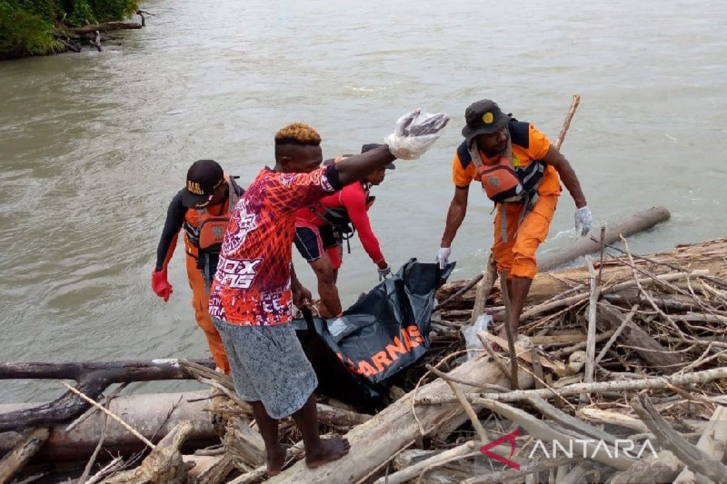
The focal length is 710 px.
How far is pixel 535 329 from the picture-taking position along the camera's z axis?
175 inches

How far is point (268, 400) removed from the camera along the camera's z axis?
128 inches

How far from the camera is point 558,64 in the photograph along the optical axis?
1875 cm

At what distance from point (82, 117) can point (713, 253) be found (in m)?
16.0

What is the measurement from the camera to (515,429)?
330cm

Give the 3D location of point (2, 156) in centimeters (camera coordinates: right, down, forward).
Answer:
(-751, -177, 1477)

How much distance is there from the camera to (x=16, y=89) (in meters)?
20.9

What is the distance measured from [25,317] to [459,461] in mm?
6823

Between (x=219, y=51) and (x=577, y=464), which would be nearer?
(x=577, y=464)

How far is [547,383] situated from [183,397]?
2.55 metres

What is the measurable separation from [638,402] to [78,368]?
156 inches

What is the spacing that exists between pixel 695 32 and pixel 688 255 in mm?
18351

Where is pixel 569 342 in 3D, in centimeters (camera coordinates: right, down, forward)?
(121, 59, 415)

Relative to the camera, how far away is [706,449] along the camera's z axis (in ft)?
8.54

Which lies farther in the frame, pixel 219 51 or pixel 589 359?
pixel 219 51

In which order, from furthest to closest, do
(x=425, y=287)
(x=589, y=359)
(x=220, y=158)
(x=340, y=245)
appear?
(x=220, y=158) → (x=340, y=245) → (x=425, y=287) → (x=589, y=359)

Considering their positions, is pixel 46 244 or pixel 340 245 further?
pixel 46 244

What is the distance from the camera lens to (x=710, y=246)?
5.56m

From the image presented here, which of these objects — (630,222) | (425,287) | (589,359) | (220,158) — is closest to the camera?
(589,359)

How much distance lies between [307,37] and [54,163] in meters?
14.3

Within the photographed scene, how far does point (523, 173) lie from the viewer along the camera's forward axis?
4.82 metres

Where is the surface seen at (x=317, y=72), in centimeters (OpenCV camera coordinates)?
(-131, -485, 2033)

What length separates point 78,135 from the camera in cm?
1606
